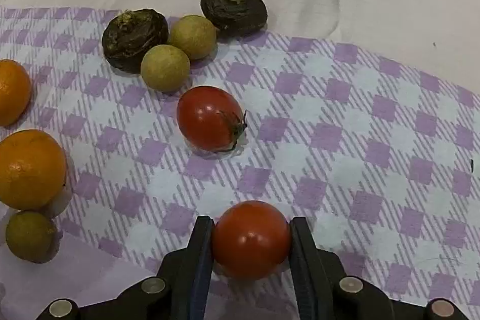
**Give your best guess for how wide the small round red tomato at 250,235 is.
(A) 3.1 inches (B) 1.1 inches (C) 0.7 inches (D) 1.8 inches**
B

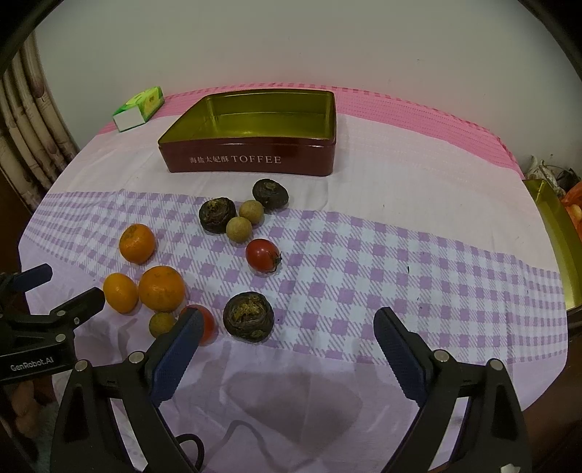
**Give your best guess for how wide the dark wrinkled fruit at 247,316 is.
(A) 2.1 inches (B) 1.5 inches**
B

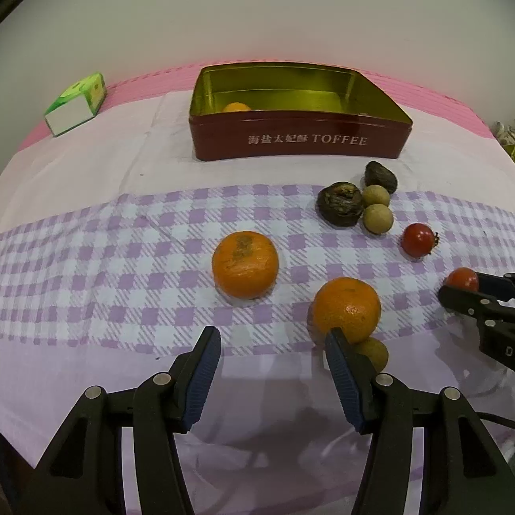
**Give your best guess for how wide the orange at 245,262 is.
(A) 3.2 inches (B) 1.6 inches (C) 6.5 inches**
B

